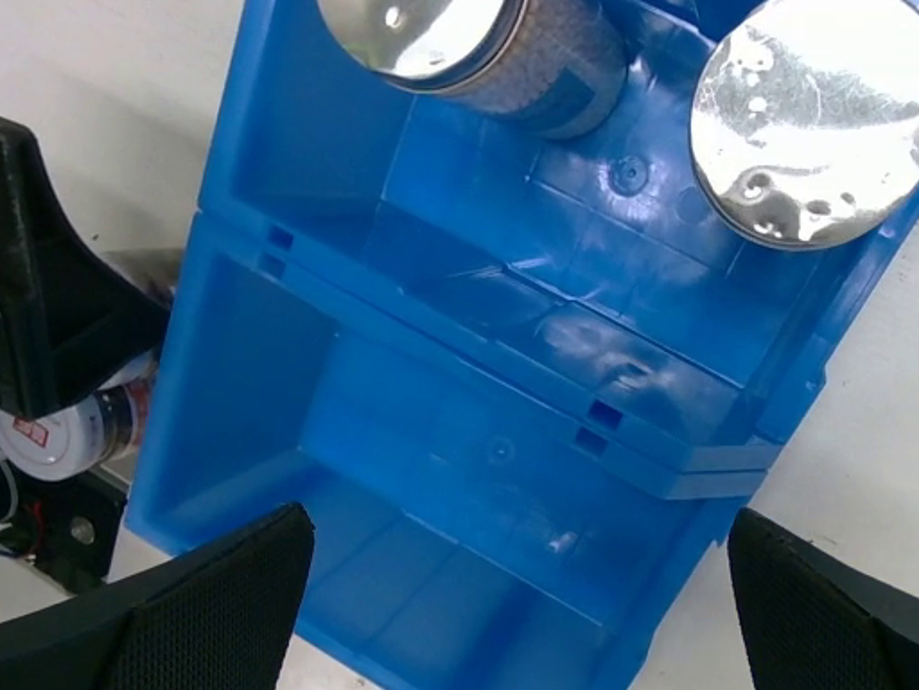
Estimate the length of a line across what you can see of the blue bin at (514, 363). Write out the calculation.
Actual size ≈ 24.4 cm
Opposite edges: (241, 33), (812, 400)
Apparent size = √((812 − 241)² + (400 − 33)²) = 679 px
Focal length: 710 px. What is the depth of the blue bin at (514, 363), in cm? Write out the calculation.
Depth = focal length × actual size ÷ apparent size = 710 × 24.4 ÷ 679 = 25.5 cm
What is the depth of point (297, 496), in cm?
37.2
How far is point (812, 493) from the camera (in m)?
0.339
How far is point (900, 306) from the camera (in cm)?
30.5
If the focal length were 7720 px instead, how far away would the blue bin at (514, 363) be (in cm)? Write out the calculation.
Depth = focal length × actual size ÷ apparent size = 7720 × 24.4 ÷ 679 = 277.4 cm
